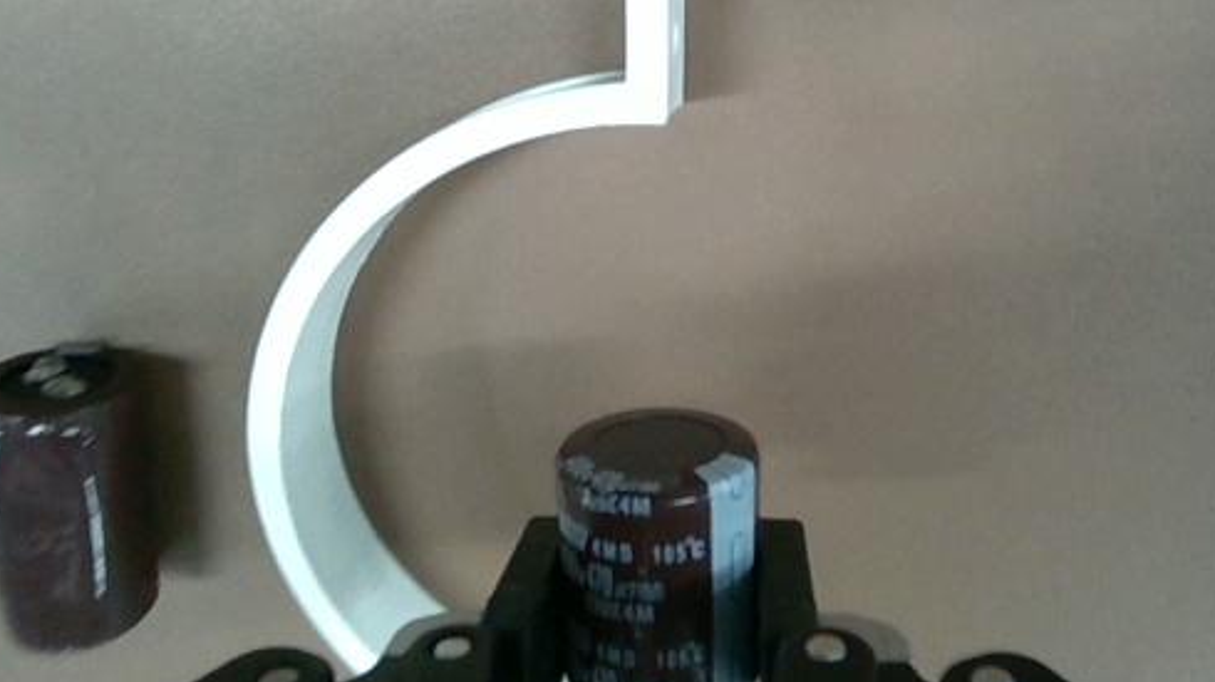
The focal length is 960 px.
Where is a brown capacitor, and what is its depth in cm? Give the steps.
Location: (60, 455)
Opposite edges: (51, 351), (77, 645)
Apparent size = √((77 - 51)² + (645 - 351)²) = 295 px
True size ≈ 6.5 cm
Distance from the camera = focal length × true size / apparent size = 960 × 6.5 / 295 = 21.2 cm
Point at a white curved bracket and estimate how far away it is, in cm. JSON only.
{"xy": [353, 591], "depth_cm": 21.0}
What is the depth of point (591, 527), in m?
0.129
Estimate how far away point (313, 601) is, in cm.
20.3
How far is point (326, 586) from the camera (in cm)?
20.4
